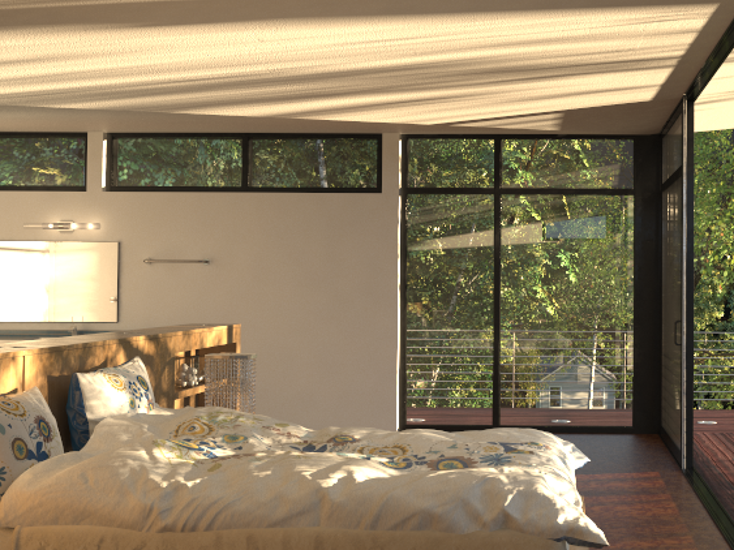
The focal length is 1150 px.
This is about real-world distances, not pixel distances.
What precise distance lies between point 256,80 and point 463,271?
180 inches

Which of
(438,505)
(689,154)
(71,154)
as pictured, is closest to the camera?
(438,505)

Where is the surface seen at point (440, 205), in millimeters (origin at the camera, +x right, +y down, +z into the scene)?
(608, -582, 9635)

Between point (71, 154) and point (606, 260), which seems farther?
point (71, 154)

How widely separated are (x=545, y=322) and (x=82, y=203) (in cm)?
396

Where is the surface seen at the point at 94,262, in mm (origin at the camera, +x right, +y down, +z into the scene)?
(-2217, -106, 9983)

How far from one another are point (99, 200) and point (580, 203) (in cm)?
399

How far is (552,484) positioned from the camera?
12.6 ft

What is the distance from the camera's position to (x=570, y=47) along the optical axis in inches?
213

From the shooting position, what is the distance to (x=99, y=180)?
10.0 meters

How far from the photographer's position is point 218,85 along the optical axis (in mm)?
5323

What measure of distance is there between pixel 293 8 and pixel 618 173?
572 cm

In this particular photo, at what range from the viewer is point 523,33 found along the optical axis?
4.98 metres

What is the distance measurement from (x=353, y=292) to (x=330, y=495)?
19.5ft

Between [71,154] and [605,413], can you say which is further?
[71,154]

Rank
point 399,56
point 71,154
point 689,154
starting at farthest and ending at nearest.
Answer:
1. point 71,154
2. point 689,154
3. point 399,56

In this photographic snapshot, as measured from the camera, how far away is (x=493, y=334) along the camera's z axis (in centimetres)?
956

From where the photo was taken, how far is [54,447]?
427 centimetres

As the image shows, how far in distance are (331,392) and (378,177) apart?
5.98ft

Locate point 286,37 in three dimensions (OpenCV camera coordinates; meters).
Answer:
(-0.31, -0.93, 4.57)

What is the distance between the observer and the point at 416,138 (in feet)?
31.7

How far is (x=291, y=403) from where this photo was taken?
972cm

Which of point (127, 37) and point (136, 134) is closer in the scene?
point (127, 37)
